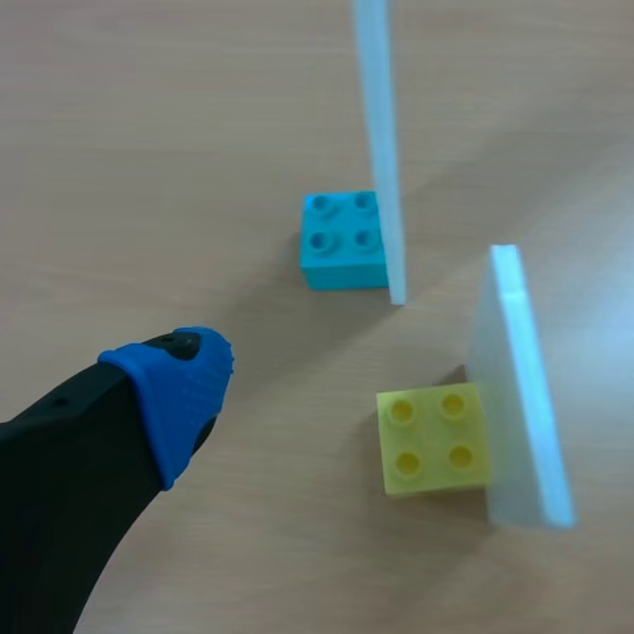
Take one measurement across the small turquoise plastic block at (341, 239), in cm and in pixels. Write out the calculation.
Physical size ≈ 3.6 cm
Edges: (339, 193), (344, 288)
Size in pixels = √((344 − 339)² + (288 − 193)²) = 95 px
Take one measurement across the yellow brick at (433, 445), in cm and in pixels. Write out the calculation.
Physical size ≈ 3.1 cm
Edges: (428, 388), (438, 489)
Size in pixels = √((438 − 428)² + (489 − 388)²) = 101 px
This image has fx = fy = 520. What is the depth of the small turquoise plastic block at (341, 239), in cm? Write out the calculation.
Distance = focal length × physical size / size in pixels = 520 × 3.6 / 95 = 19.7 cm
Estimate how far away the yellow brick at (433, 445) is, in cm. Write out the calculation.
Distance = focal length × physical size / size in pixels = 520 × 3.1 / 101 = 16.0 cm
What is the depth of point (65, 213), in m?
0.220
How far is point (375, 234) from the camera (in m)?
0.191
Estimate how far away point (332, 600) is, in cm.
16.4
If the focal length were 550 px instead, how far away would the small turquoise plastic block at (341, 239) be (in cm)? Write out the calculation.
Distance = focal length × physical size / size in pixels = 550 × 3.6 / 95 = 20.8 cm
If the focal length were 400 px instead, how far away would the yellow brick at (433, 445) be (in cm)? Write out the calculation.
Distance = focal length × physical size / size in pixels = 400 × 3.1 / 101 = 12.3 cm
